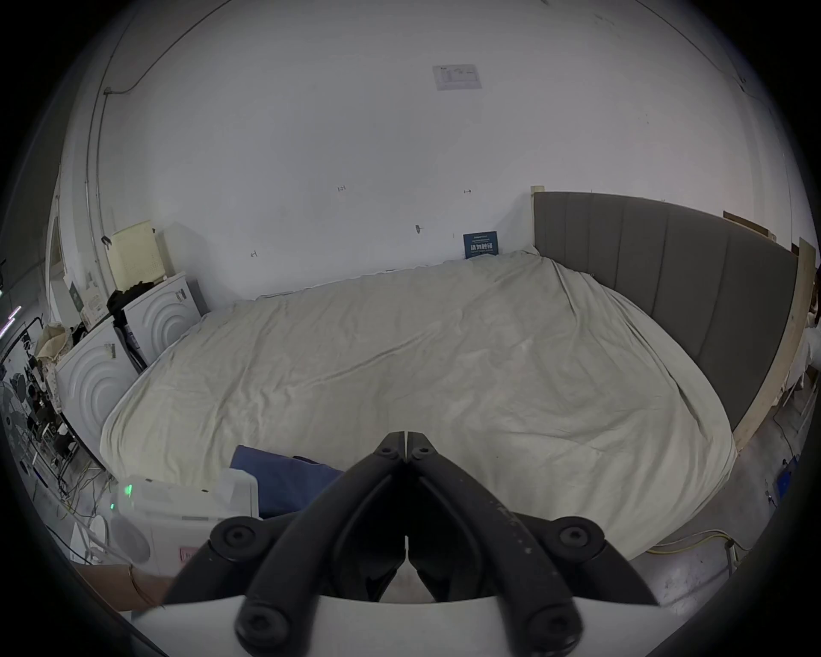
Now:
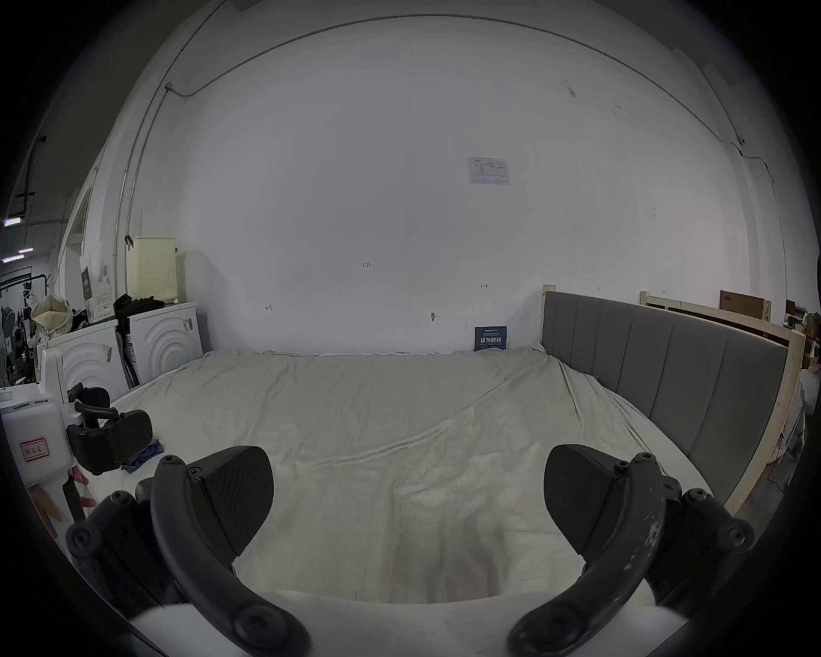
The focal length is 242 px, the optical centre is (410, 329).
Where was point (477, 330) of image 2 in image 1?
[466, 237]
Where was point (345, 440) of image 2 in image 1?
[333, 357]
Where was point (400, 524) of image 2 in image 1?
[386, 431]
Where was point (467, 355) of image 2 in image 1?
[457, 263]
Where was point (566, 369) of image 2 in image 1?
[560, 268]
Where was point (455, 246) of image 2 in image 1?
[431, 155]
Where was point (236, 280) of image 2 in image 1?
[217, 238]
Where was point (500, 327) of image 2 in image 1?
[490, 232]
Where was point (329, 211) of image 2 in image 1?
[294, 144]
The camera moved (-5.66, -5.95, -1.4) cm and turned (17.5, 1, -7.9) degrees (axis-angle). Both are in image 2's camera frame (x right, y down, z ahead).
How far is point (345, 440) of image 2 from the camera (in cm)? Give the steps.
Match in image 1: (333, 357)
Lens distortion: too large to triangulate
Estimated depth ≈ 52.7 cm
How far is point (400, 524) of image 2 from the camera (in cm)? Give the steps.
Match in image 1: (386, 431)
Lens distortion: too large to triangulate
Estimated depth ≈ 30.8 cm
